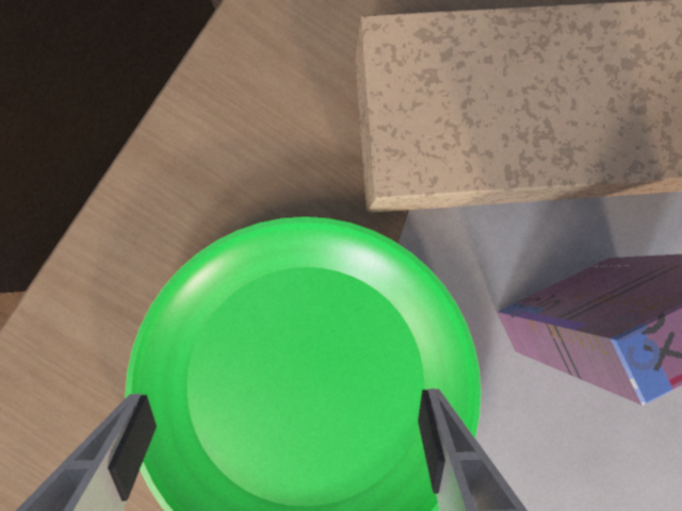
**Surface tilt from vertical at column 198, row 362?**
90°

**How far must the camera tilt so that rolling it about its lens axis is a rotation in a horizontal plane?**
3°

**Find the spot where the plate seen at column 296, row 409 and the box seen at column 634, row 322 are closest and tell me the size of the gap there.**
0.8 in

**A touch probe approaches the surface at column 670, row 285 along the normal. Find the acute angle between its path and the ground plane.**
0°

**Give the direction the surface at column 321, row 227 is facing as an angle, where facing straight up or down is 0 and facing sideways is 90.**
48°

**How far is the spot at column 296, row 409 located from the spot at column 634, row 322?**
5.4 in

